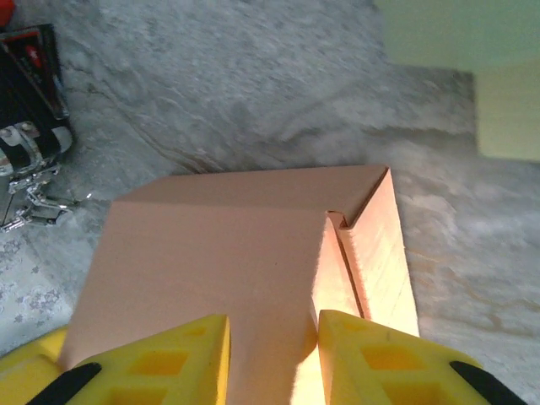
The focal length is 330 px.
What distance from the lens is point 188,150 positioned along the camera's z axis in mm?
193

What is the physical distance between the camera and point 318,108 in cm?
13.2

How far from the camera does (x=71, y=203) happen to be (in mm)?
336

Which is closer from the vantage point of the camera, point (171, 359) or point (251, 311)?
point (171, 359)

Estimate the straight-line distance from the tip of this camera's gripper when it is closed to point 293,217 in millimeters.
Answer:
34

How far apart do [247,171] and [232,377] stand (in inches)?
3.94

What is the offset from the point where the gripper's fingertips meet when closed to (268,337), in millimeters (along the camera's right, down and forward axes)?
(-2, 4, 4)

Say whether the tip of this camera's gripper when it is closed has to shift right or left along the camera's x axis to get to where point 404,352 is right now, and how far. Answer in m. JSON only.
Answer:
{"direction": "right", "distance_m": 0.027}

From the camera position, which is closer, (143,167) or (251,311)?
(251,311)

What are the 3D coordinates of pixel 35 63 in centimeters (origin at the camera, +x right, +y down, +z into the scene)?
(-16.4, -9.7, 22.6)

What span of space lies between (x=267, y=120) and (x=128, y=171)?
5.63 inches

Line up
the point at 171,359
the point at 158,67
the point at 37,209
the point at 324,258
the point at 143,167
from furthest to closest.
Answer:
the point at 37,209, the point at 143,167, the point at 158,67, the point at 324,258, the point at 171,359

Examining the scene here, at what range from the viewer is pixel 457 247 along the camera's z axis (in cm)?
12.9

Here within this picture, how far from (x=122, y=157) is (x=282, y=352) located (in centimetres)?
20.0

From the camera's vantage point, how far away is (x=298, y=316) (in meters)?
0.09

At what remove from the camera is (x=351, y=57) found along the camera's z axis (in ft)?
0.38

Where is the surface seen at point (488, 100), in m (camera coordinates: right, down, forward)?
(0.065, -0.031, 0.098)

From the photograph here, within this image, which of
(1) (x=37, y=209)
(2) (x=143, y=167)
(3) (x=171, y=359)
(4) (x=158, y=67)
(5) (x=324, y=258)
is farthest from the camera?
(1) (x=37, y=209)

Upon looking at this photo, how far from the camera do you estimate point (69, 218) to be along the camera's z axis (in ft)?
1.25

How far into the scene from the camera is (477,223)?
11.9cm

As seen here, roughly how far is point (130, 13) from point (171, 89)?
41 mm

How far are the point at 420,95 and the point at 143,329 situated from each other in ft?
0.46

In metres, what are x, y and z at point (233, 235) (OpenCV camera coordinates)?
(-0.014, 0.012, 0.120)

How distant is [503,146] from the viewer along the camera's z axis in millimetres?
102

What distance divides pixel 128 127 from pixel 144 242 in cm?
9.8

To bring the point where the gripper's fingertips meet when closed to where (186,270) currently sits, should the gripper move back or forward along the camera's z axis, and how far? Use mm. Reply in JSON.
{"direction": "forward", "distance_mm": 37}

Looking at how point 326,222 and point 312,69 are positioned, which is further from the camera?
point 312,69
